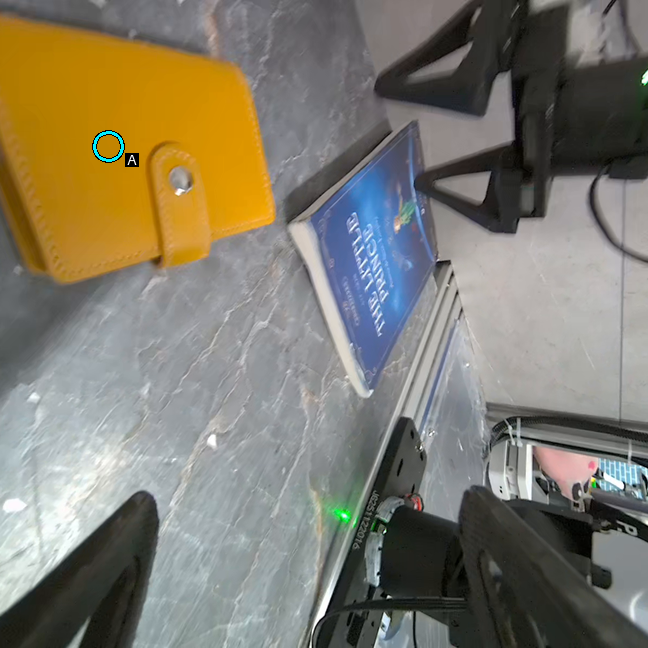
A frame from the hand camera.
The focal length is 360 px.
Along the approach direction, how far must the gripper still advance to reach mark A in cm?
7.9 cm.
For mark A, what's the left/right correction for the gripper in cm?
7.1 cm to the left.
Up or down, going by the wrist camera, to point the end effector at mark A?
Up.
